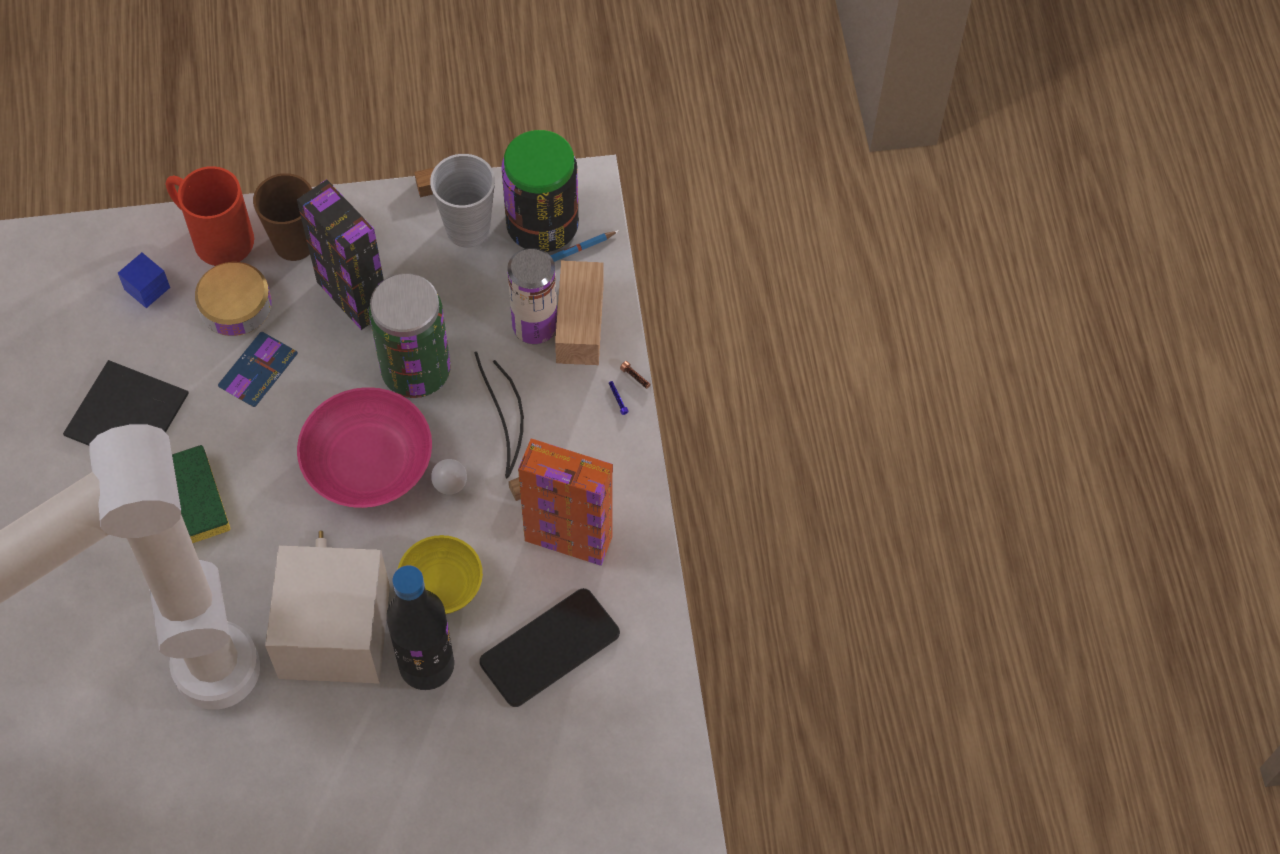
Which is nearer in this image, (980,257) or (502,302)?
(502,302)

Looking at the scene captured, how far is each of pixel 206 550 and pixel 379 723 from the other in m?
0.285

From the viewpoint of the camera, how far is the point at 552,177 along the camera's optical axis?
236.4cm

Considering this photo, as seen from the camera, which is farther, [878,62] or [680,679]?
[878,62]

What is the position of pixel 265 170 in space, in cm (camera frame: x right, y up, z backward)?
(-65.9, 45.1, -365.6)

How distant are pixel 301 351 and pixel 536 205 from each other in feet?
1.058

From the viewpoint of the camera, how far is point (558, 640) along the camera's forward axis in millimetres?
2246

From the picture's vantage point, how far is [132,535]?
6.000 ft

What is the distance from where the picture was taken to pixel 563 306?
239.2 centimetres

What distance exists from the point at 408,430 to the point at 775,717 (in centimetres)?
106.7

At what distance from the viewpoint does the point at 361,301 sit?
93.72 inches

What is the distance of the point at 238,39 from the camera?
3787 millimetres

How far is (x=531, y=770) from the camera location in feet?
7.177

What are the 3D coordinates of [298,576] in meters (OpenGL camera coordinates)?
(-0.358, -0.157, -2.178)

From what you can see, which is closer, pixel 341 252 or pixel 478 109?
pixel 341 252

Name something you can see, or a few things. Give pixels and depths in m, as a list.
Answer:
- phone [549,647]: 2.242 m
- can [233,298]: 2.407 m

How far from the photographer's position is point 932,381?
11.410 feet

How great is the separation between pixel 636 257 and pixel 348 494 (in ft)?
4.436
